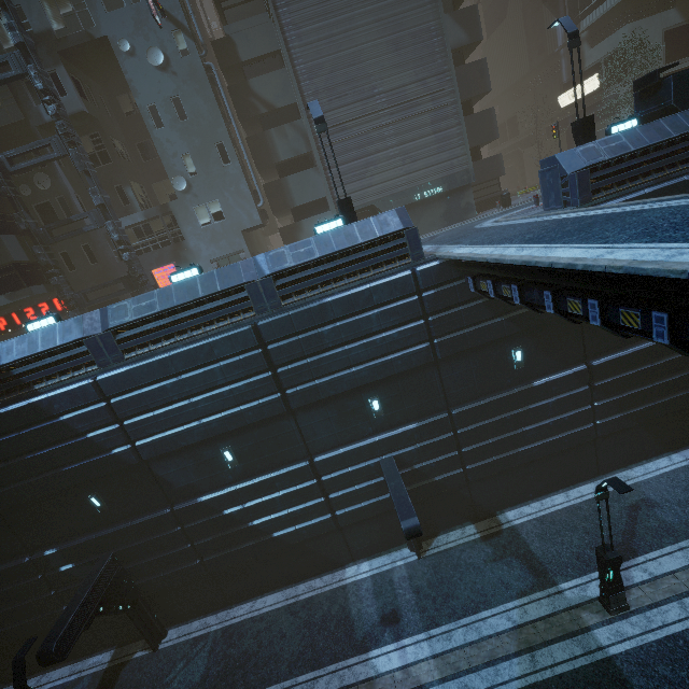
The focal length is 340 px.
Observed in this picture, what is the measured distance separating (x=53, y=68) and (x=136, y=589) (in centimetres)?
2775

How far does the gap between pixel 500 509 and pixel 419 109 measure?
22.6 m

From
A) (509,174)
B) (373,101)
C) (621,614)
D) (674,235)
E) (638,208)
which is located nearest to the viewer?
(674,235)

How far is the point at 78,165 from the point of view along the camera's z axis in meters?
19.2

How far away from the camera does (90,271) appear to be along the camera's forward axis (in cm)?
2277

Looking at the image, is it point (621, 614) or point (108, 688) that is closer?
point (621, 614)

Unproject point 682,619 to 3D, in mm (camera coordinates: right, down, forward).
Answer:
(10310, 8402, 10523)

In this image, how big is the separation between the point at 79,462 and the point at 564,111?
50330 mm

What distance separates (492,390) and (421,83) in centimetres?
1856

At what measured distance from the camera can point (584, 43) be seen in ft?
106

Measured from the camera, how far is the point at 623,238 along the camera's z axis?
6.61 m

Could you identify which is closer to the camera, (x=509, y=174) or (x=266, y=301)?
(x=266, y=301)

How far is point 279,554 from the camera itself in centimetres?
1530

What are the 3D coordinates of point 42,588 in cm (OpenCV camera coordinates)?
(-1249, 1009, 1425)

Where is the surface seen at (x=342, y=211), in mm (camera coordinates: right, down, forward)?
(-66, -5439, 14094)

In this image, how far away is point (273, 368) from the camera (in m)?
13.1

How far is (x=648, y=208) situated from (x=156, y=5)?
25.4 meters

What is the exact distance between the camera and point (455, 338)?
1313cm

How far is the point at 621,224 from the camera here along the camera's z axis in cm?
777

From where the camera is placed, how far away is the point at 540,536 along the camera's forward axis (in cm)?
1425

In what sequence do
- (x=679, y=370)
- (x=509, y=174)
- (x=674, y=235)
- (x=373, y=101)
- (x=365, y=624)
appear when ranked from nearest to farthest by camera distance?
(x=674, y=235)
(x=365, y=624)
(x=679, y=370)
(x=373, y=101)
(x=509, y=174)

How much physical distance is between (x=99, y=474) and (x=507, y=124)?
2259 inches

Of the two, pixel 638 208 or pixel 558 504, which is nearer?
pixel 638 208
